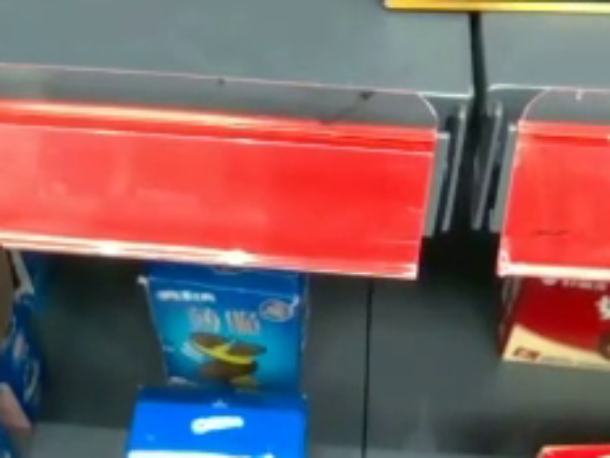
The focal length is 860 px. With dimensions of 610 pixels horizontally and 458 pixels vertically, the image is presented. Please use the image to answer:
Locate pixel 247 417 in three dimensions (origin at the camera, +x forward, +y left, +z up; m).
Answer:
(0.481, 0.033, -0.108)

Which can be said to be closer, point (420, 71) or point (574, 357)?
point (420, 71)

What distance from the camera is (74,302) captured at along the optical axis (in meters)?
0.656

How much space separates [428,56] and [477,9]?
22 millimetres

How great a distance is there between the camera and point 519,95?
0.210 m

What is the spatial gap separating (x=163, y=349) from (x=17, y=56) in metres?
0.376

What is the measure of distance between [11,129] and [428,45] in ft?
0.349

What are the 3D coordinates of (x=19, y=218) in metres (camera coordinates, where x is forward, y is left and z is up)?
(0.229, 0.077, 0.003)

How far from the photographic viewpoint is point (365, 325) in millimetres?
652

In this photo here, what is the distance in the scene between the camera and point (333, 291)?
66.7cm

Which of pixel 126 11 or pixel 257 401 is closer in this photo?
pixel 126 11

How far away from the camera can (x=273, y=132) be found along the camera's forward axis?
0.209m

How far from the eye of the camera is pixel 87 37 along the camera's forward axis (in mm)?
223

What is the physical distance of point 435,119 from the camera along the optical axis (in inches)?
8.24

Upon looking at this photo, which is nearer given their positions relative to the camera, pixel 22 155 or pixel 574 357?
pixel 22 155

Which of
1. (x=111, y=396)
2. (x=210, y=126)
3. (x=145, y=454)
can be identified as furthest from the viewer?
(x=111, y=396)

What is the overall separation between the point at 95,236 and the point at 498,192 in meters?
0.106

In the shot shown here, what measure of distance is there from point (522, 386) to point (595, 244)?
0.426 m

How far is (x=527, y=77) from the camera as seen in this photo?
0.212 m

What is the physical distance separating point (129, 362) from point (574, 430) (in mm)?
326

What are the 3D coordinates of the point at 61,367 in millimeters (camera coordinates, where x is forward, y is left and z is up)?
(625, 181, -104)

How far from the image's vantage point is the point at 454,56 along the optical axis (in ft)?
0.716

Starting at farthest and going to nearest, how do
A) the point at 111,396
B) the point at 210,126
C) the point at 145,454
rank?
the point at 111,396 > the point at 145,454 > the point at 210,126
